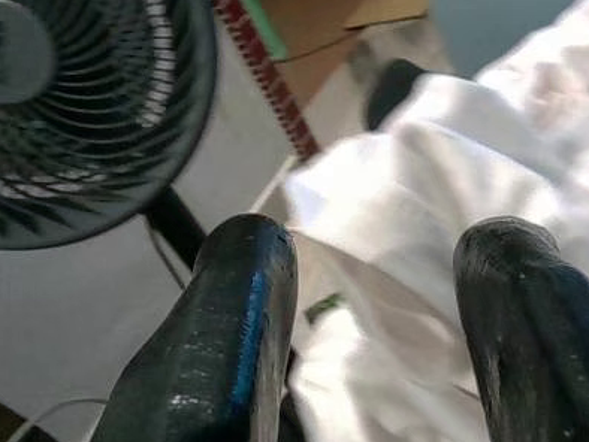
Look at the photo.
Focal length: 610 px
Give me the range from the camera to the spot at (201, 275). Answer: 7.7 cm
Which would the camera see as farther away: the spot at (178, 312) or the spot at (39, 27)? Answer: the spot at (39, 27)
Find the real distance, not the image one, between the spot at (519, 354) and the spot at (201, 275). Answer: 4.0 cm
Going by depth from the camera, is the spot at (159, 142) the nearer one relative to the spot at (519, 354)? Answer: no
What depth would a depth sensor at the camera report for the spot at (160, 169)? Answer: 48.8 cm
What's the camera depth reading for the spot at (3, 136)? Answer: 42.8 cm
In three-dimensional space, how far apart are the spot at (3, 136) and the spot at (159, 142)? Answer: 10.4 cm
